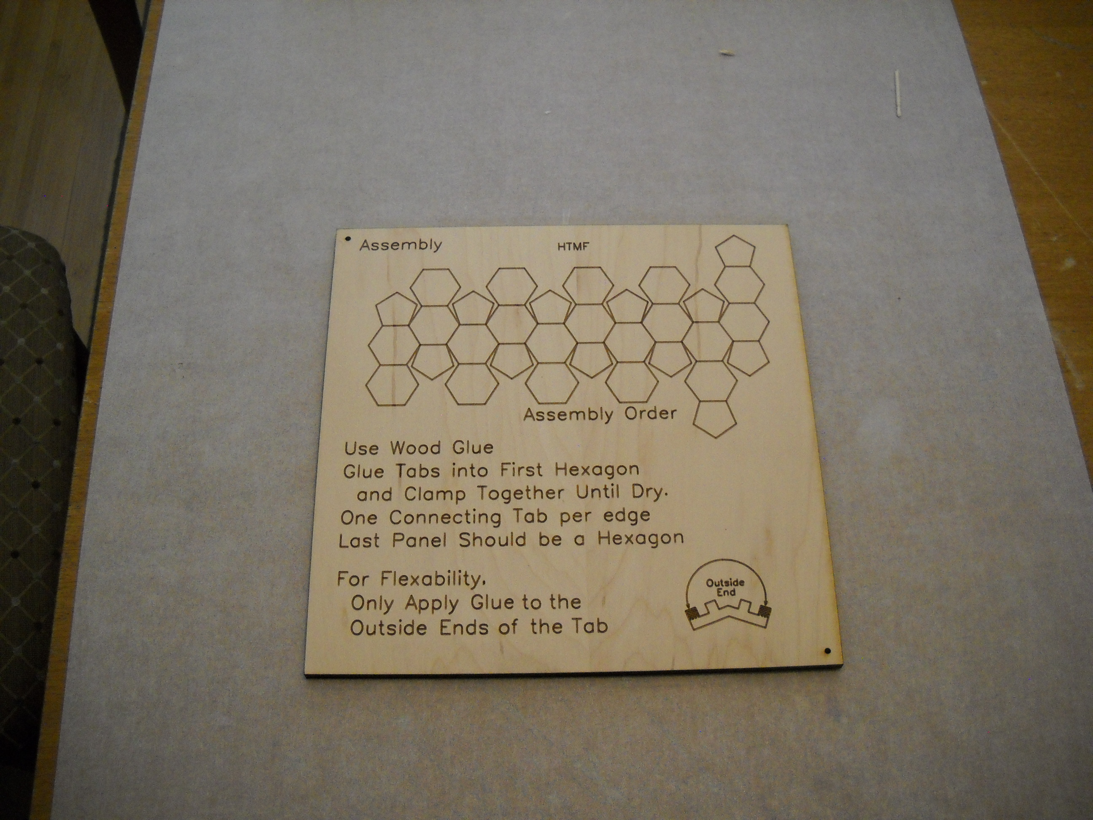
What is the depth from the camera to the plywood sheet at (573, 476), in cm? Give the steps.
Edge pixels: (317, 456), (819, 456)
Real size parallel to the image plane ≈ 22.7 cm
Apparent size = 819 - 317 = 502 px
Focal length ≈ 1200 px
Distance = focal length * real size / apparent size = 1200 * 22.7 / 502 = 54.3 cm
